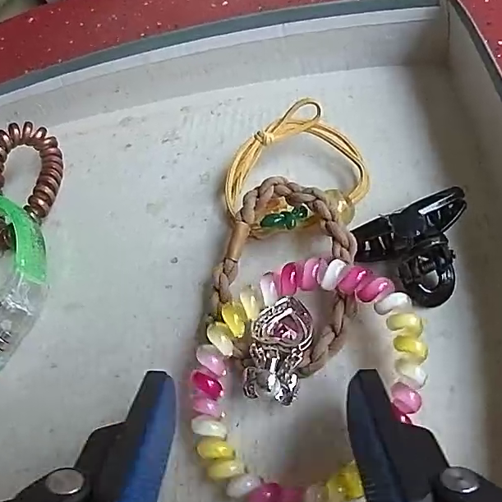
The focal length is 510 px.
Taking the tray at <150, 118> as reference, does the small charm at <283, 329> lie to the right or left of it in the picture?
Right

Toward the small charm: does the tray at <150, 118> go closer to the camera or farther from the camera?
Closer

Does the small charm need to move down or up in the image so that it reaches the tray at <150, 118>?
Up

